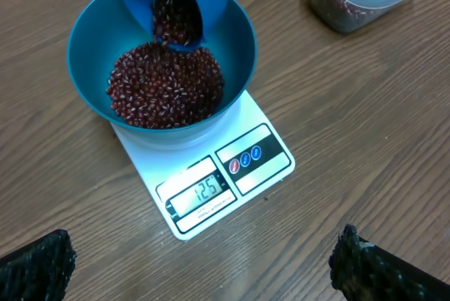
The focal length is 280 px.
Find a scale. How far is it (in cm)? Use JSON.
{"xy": [206, 172], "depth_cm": 29.4}
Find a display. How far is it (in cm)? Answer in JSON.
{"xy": [206, 189], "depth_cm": 29.0}
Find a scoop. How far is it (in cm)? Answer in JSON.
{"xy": [142, 11], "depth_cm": 28.3}
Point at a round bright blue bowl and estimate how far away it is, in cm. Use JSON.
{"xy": [108, 32], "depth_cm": 28.3}
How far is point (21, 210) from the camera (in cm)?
29.3
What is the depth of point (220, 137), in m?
0.304
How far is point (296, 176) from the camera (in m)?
0.314
